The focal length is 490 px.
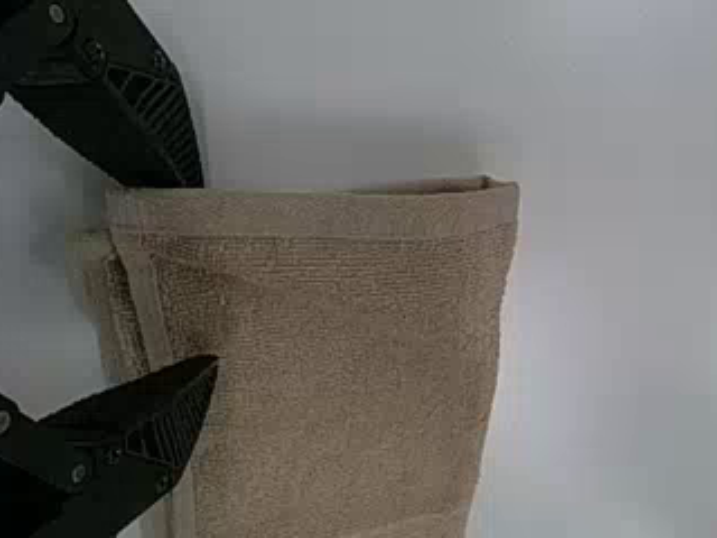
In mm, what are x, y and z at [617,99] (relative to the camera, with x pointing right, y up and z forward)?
(129, 84, 230)

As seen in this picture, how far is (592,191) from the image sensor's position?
0.25 meters

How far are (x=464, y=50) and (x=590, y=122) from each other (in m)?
0.07

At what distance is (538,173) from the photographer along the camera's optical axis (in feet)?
0.81

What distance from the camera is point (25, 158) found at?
0.23 m

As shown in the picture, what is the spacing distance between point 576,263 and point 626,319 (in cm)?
6.0

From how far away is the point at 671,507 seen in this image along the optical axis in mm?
405

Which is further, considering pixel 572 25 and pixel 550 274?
pixel 550 274

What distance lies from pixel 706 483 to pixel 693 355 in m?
0.17

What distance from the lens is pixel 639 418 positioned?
0.34m

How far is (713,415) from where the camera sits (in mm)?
364

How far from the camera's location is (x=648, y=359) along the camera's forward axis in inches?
12.28

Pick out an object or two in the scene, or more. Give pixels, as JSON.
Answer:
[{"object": "towel", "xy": [348, 337]}]

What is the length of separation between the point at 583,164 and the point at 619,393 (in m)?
0.17

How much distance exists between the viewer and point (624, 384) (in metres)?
0.32

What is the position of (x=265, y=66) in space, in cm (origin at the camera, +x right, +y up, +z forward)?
(-4.1, 9.1, 22.1)

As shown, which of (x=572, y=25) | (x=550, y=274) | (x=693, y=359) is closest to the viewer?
(x=572, y=25)

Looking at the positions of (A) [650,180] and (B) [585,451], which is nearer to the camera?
(A) [650,180]
